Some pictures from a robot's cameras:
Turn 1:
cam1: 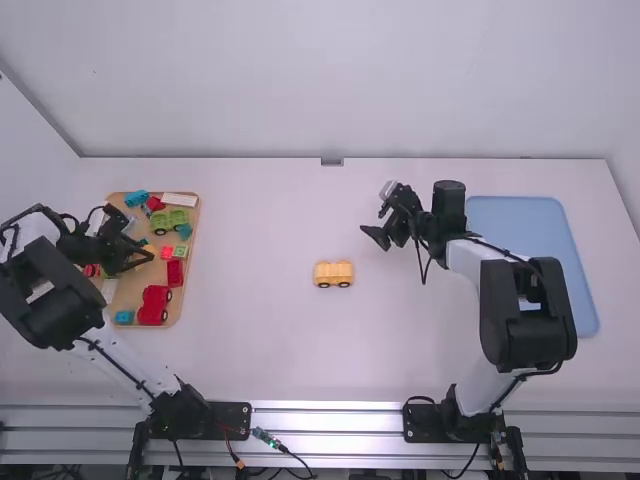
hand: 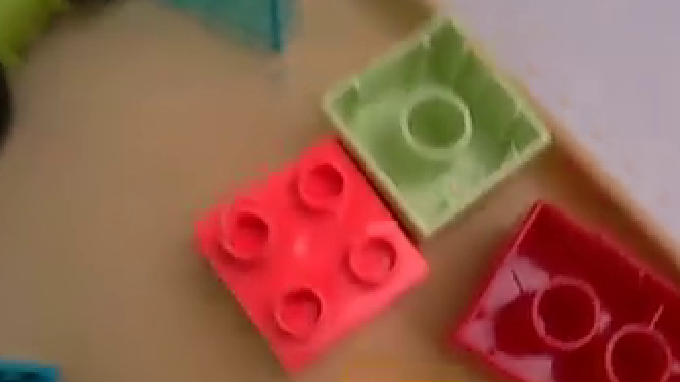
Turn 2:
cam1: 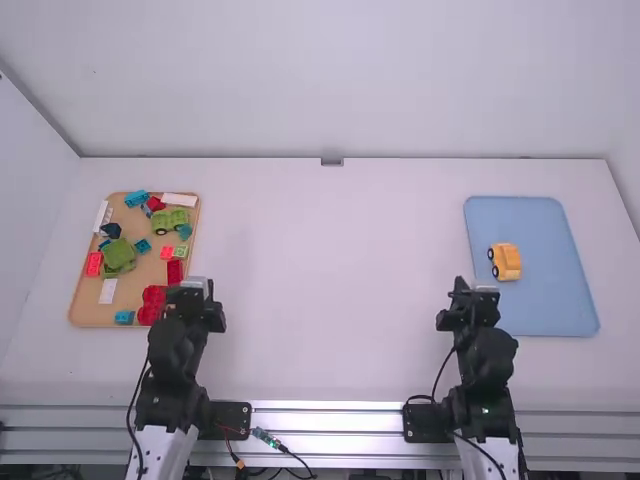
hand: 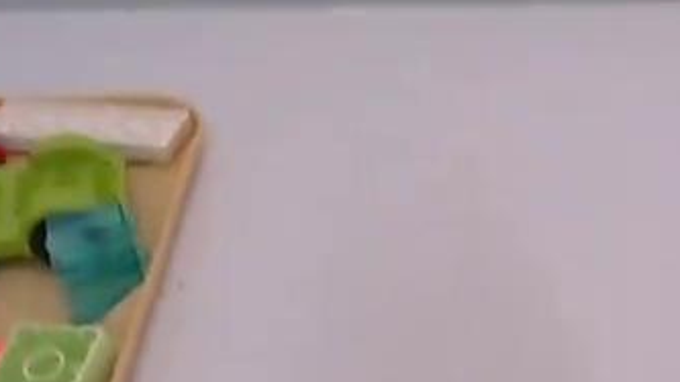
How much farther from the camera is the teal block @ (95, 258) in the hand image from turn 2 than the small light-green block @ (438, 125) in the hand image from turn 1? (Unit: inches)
6.0
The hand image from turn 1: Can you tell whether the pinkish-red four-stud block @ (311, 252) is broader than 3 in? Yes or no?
no
